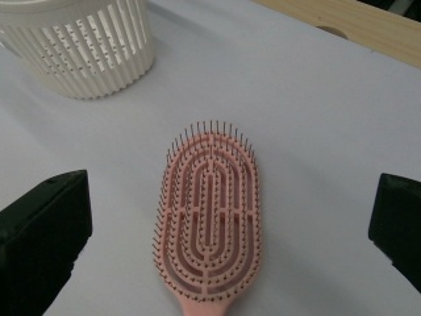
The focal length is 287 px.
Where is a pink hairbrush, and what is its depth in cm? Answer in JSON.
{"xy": [209, 213], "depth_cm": 20.2}
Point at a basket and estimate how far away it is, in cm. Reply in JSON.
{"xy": [70, 45], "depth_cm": 21.3}
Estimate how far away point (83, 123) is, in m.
0.258
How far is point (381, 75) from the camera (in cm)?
25.6
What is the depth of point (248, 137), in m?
0.237
